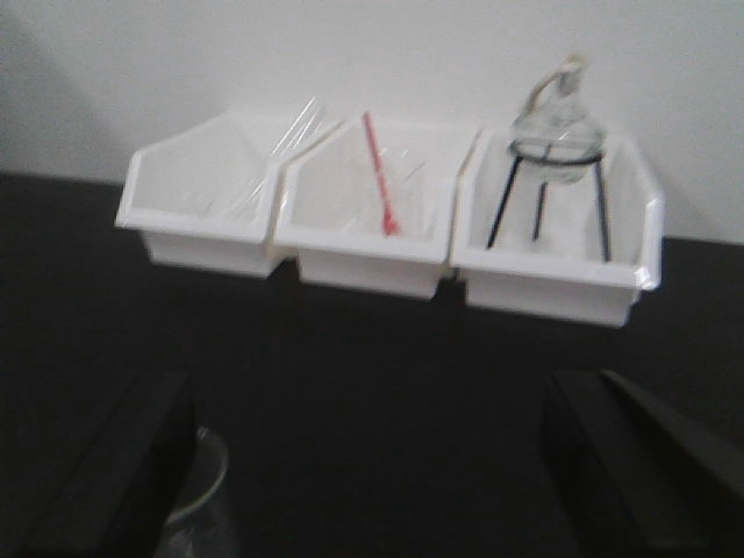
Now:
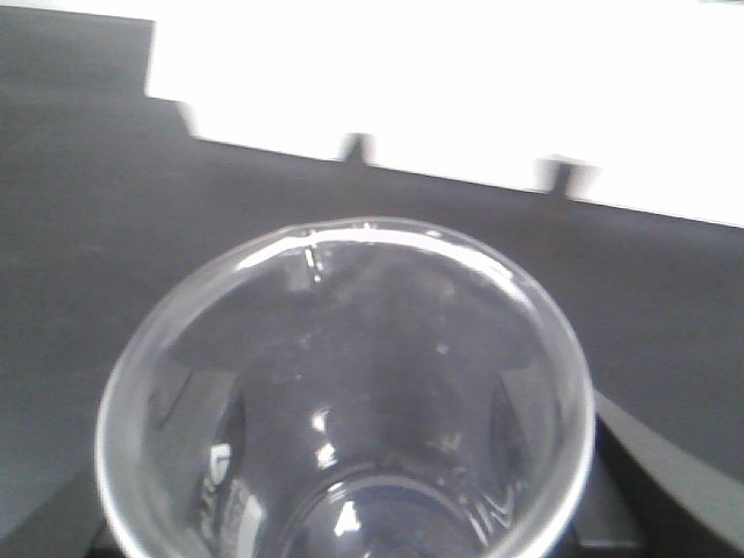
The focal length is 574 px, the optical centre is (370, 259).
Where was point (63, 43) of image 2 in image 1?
[42, 198]
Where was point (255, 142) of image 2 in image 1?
[201, 260]
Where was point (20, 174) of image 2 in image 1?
out of view
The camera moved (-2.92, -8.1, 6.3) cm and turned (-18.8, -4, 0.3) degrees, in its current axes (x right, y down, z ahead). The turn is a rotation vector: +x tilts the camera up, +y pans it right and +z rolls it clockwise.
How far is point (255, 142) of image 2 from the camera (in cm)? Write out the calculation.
In image 1: (201, 260)
Lens distortion: small
Corrected for the turn = (201, 260) rotated by (18.8, 4, -0.3) degrees = (236, 67)
Shift in y = 67 - 142 = -75 px
Pixels from centre = 67 - 259 = -192 px
Depth = (focal length · move down - pixels from centre · move ahead) / shift = (574 · (-8.1) - (-192) · 6.3) / (-75) = (-4649.4 - (-1209.6)) / (-75) = -3439.8 / (-75) = 45.9 cm
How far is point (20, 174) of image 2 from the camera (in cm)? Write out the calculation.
In image 1: out of view, so can't triangulate
Depth ≈ 50.0 cm
